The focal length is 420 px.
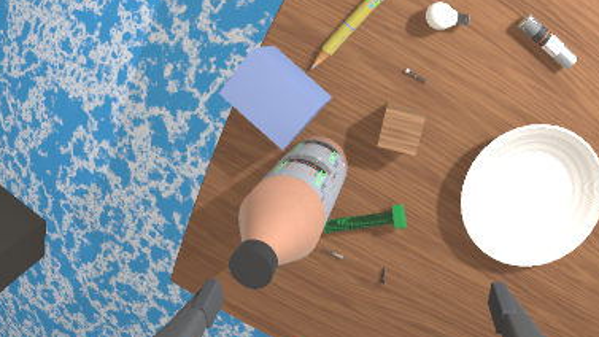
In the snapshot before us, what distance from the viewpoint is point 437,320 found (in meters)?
0.478

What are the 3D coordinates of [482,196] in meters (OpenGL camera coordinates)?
(0.191, -0.027, -0.406)

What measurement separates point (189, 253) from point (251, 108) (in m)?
0.246

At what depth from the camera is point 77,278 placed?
4.996 ft

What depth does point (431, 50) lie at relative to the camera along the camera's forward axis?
384 mm

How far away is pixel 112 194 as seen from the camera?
4.343ft

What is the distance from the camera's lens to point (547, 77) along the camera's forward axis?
1.178 ft

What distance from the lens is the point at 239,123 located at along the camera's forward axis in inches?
18.10

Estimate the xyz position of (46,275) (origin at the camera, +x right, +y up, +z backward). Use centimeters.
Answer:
(-114.1, -42.6, -158.0)

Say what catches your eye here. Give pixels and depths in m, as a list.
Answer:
- battery (547, 42): 0.334 m
- marker (351, 24): 0.384 m
- bottle (288, 210): 0.292 m
- bulb (444, 16): 0.347 m
- plate (533, 194): 0.395 m
- bolt (369, 221): 0.438 m

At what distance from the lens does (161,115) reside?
1.181 meters

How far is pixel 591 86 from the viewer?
0.347 m
